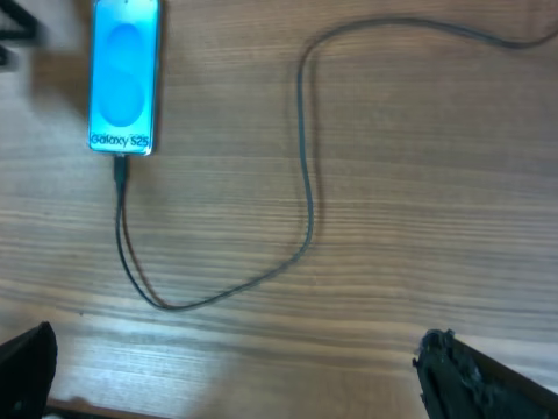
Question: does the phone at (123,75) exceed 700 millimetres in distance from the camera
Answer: No.

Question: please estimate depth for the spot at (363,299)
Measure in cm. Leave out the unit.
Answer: 33.2

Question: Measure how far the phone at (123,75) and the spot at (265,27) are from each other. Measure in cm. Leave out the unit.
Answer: 13.8

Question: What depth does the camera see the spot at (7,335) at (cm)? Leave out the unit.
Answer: 39.1

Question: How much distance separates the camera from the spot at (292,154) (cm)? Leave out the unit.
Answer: 33.1

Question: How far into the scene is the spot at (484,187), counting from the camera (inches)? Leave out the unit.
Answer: 12.3

